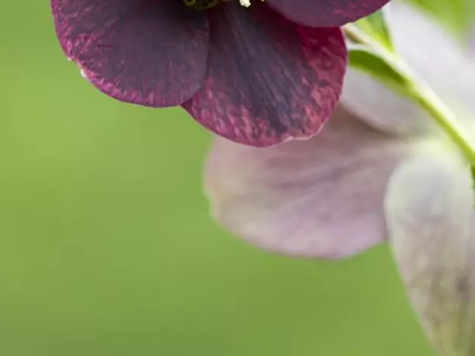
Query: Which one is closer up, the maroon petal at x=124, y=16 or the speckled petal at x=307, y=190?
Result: The maroon petal
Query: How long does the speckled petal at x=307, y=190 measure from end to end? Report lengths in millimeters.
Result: 40 millimeters
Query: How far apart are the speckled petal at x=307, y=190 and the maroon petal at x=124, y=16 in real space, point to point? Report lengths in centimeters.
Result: 7.5 centimeters
